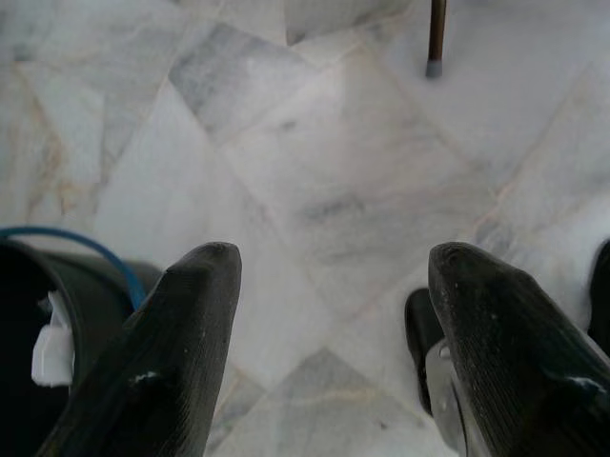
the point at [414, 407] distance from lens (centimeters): 60
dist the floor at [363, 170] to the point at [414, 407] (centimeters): 39
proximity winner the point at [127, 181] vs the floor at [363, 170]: floor at [363, 170]
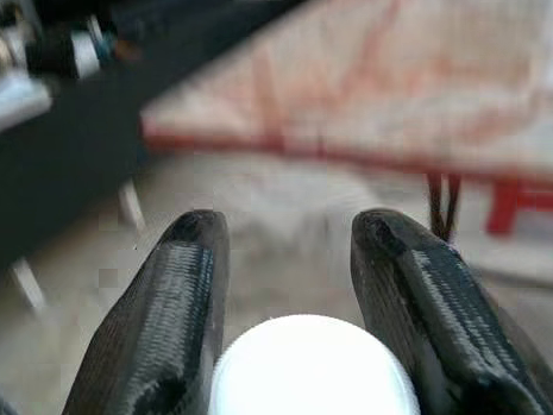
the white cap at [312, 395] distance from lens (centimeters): 6
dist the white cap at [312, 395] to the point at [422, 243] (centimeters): 3
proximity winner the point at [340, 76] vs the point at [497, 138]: point at [497, 138]
